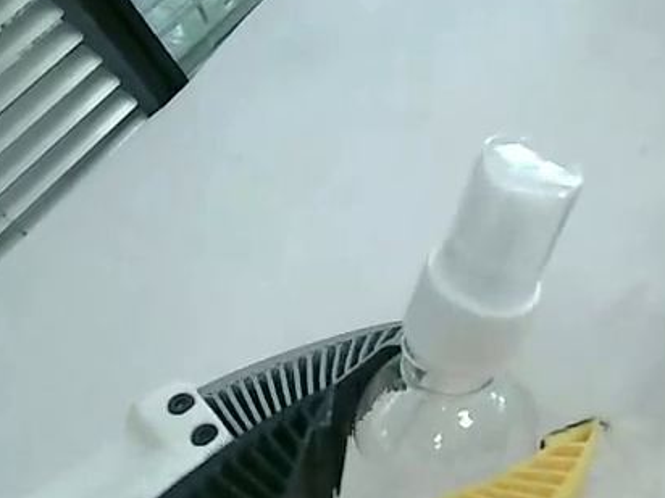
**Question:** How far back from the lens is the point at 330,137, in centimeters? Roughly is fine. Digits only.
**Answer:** 48

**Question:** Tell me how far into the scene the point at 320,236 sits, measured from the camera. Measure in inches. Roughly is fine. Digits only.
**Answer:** 16

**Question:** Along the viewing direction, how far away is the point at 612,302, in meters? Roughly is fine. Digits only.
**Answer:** 0.29

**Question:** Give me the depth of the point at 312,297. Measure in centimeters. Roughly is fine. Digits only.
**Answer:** 38

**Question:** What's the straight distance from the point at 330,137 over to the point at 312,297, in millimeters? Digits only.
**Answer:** 136

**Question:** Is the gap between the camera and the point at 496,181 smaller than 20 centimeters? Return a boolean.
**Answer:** True

